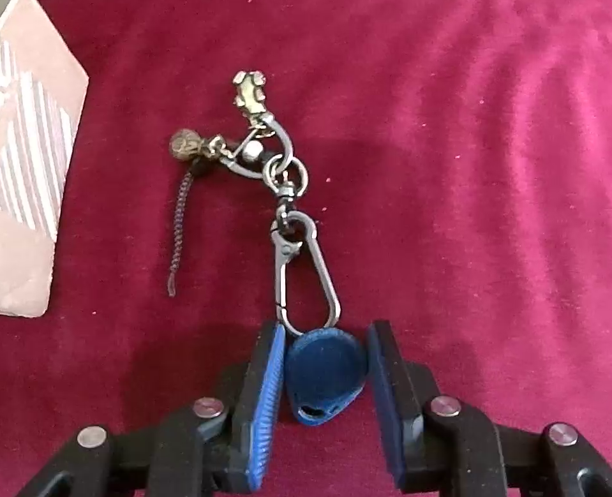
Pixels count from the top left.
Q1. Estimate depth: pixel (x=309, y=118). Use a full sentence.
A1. The range from the camera to pixel (x=309, y=118) is 15.1 centimetres.

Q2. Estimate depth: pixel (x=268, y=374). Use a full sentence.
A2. The range from the camera to pixel (x=268, y=374) is 8.9 centimetres.

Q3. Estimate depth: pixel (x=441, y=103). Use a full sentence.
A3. The range from the camera to pixel (x=441, y=103) is 15.2 centimetres.

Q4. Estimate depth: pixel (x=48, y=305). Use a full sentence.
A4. The range from the camera to pixel (x=48, y=305) is 13.4 centimetres.

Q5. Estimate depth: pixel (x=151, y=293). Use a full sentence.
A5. The range from the camera to pixel (x=151, y=293) is 13.7 centimetres.

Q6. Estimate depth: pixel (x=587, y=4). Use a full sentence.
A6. The range from the camera to pixel (x=587, y=4) is 16.9 centimetres.

